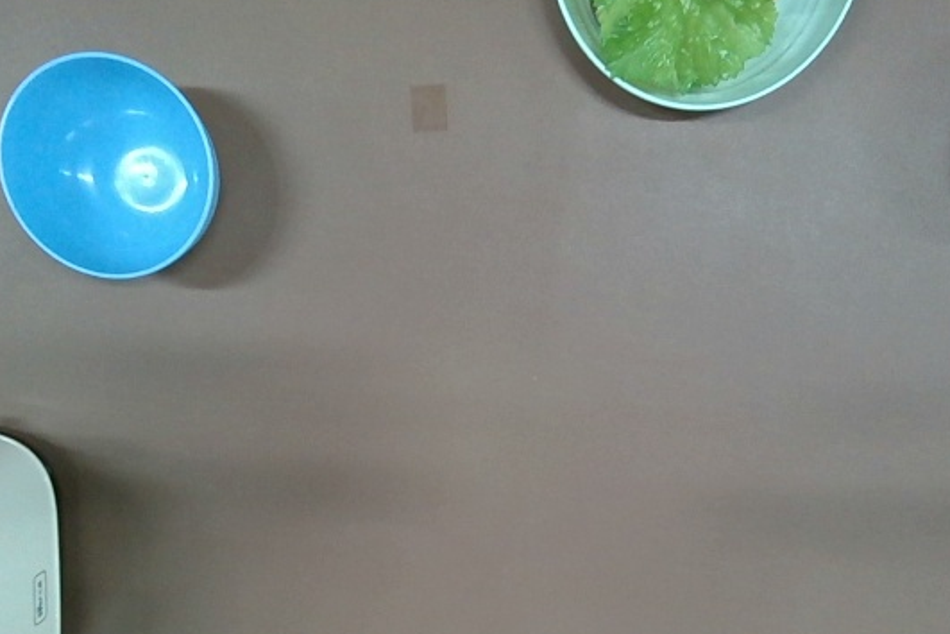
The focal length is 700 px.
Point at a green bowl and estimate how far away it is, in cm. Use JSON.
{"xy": [816, 0], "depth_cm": 44.4}
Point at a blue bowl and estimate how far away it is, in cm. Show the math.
Location: (108, 162)
Endpoints: (33, 239), (179, 92)
Size in pixels = sqrt((179 - 33)^2 + (239 - 92)^2) = 207 px
Actual size: about 13.3 cm
Distance = focal length * actual size / size in pixels = 700 * 13.3 / 207 = 45.0 cm
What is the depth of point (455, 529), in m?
0.537
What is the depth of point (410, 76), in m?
0.467
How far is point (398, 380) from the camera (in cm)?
51.2
